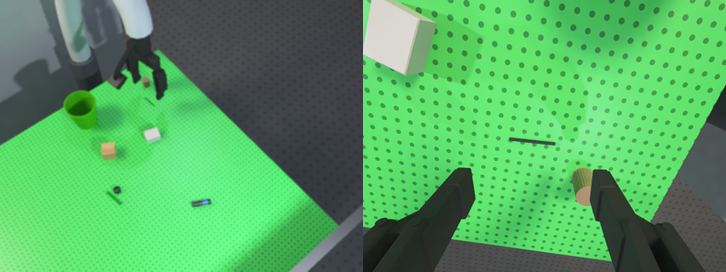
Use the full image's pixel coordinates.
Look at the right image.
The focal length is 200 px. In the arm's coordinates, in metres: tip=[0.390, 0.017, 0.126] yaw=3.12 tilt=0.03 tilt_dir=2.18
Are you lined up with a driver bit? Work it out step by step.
Driver bit: at (532, 141)
Going straight down, the gripper lands at: (535, 146)
Offset right in the image ≈ -0.003 m
Offset up in the image ≈ 0.008 m
Image right, in the arm's axes = (cos(yaw), sin(yaw)) = (cos(3.12), sin(3.12)) = (-1.000, 0.022)
Image up, in the arm's axes = (-sin(yaw), cos(yaw)) = (-0.022, -1.000)
Move = offset right × image right + offset up × image up = -0.003 × (-1.000, 0.022) + 0.008 × (-0.022, -1.000) = (0.003, -0.008) m
Goal = tip + move = (0.390, 0.017) + (0.003, -0.008) = (0.393, 0.009) m
Length of the move = √(0.003² + (-0.008)²) = 0.009 m
Lined up (within 0.02 m)? 0.009 < 0.02, so yes
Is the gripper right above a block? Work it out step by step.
Block: at (398, 37)
Going straight down, the gripper lands at: (535, 146)
Offset right in the image ≈ -0.088 m
Offset up in the image ≈ 0.092 m
Image right, in the arm's axes = (cos(yaw), sin(yaw)) = (cos(3.12), sin(3.12)) = (-1.000, 0.022)
Image up, in the arm's axes = (-sin(yaw), cos(yaw)) = (-0.022, -1.000)
Move = offset right × image right + offset up × image up = -0.088 × (-1.000, 0.022) + 0.092 × (-0.022, -1.000) = (0.086, -0.094) m
Goal = tip + move = (0.390, 0.017) + (0.086, -0.094) = (0.476, -0.077) m
Length of the move = √(0.086² + (-0.094)²) = 0.127 m
Lined up (within 0.02 m)? 0.127 ≥ 0.02, so no
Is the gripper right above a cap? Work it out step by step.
Cap: at (582, 185)
Going straight down, the gripper lands at: (535, 146)
Offset right in the image ≈ 0.042 m
Offset up in the image ≈ -0.023 m
Image right, in the arm's axes = (cos(yaw), sin(yaw)) = (cos(3.12), sin(3.12)) = (-1.000, 0.022)
Image up, in the arm's axes = (-sin(yaw), cos(yaw)) = (-0.022, -1.000)
Move = offset right × image right + offset up × image up = 0.042 × (-1.000, 0.022) + (-0.023) × (-0.022, -1.000) = (-0.041, 0.024) m
Goal = tip + move = (0.390, 0.017) + (-0.041, 0.024) = (0.349, 0.041) m
Length of the move = √((-0.041)² + 0.024²) = 0.048 m
Lined up (within 0.02 m)? 0.048 ≥ 0.02, so no
